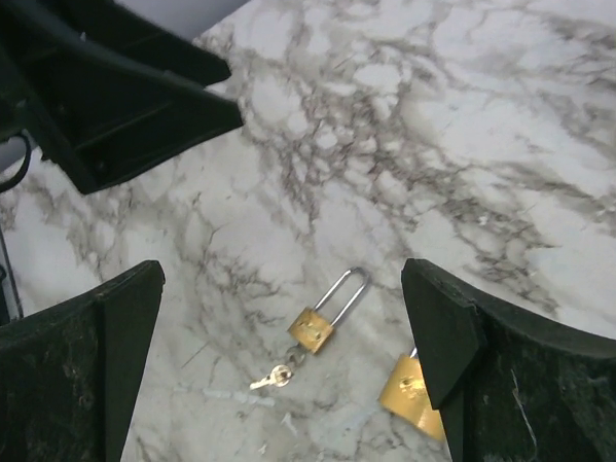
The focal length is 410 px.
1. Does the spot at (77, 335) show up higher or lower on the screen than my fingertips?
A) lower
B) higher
A) lower
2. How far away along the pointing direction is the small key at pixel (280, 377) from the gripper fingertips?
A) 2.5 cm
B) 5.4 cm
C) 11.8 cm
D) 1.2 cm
A) 2.5 cm
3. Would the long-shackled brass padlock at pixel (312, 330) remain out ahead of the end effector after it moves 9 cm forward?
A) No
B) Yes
A) No
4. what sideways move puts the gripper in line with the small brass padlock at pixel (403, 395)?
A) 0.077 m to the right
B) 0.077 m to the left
A) 0.077 m to the right
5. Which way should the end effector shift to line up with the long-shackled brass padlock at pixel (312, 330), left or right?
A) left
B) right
B) right
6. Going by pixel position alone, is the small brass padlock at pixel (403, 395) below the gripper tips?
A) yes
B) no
A) yes
